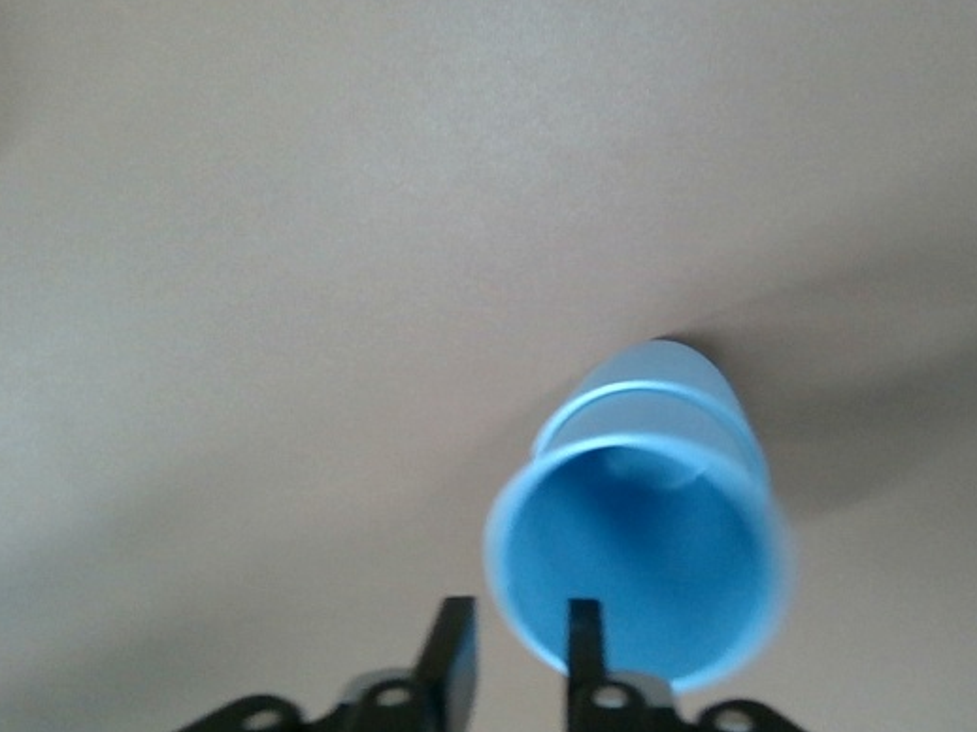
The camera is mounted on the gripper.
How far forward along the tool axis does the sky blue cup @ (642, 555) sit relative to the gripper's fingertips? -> Roughly 10.4 centimeters
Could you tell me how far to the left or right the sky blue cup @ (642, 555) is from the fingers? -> Right: 3.7 centimeters
